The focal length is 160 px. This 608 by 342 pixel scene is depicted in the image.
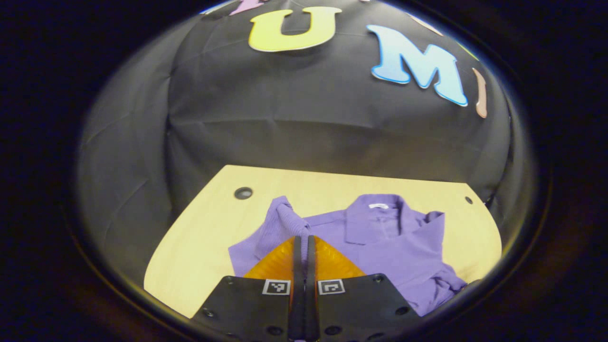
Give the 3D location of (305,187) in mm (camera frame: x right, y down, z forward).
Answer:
(6, 46, 464)

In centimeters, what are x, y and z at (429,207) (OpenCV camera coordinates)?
(41.2, 12.2, 36.3)

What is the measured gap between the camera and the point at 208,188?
0.437 m

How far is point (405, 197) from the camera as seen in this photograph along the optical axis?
1.364 ft

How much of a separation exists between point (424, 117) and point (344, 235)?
1.636 ft

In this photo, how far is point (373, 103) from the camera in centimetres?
38.5

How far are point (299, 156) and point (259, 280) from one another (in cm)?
48.3

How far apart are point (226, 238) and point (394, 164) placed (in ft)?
1.909

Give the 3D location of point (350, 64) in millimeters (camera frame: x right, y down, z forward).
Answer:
(146, -394, 340)

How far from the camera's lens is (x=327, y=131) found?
459mm

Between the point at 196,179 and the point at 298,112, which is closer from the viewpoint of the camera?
the point at 298,112

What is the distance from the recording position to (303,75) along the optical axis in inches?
15.44

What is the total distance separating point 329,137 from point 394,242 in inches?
15.30

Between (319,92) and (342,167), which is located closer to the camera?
(319,92)

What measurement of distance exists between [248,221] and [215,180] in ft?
0.826

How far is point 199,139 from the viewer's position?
23.61 inches

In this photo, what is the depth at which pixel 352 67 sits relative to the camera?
344 millimetres

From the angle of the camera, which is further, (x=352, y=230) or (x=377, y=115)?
(x=377, y=115)

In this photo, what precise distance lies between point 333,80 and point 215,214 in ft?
1.825

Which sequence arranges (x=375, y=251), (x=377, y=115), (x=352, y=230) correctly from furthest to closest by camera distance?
(x=377, y=115)
(x=352, y=230)
(x=375, y=251)

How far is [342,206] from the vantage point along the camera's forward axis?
15.57 inches

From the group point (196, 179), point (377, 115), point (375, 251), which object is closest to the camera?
point (375, 251)

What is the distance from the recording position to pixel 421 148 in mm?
427
